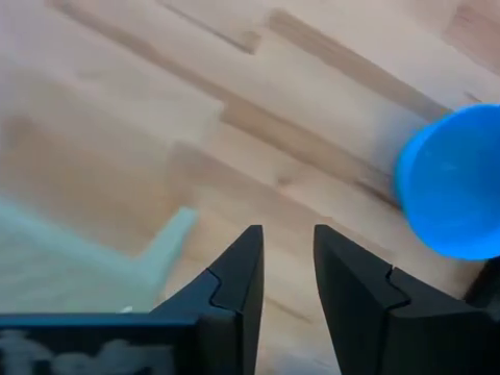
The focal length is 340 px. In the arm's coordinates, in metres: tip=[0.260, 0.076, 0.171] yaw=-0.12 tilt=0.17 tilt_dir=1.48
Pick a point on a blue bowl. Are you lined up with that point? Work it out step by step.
Blue bowl: pixel (479, 179)
Spot straight below the gripper: (278, 164)
Error right in the picture ≈ 0.175 m
Error up in the picture ≈ -0.011 m
Picture right, in the arm's axes = (cos(yaw), sin(yaw)) = (cos(-0.12), sin(-0.12)) = (0.993, -0.120)
Picture up, in the arm's axes = (-sin(yaw), cos(yaw)) = (0.120, 0.993)
Move = error right × picture right + error up × picture up = 0.175 × (0.993, -0.120) + (-0.011) × (0.120, 0.993) = (0.172, -0.032) m
Goal = tip + move = (0.260, 0.076) + (0.172, -0.032) = (0.432, 0.044) m
Distance to move = √(0.172² + (-0.032)²) = 0.175 m
Lined up (within 0.02 m)? 0.175 ≥ 0.02, so no
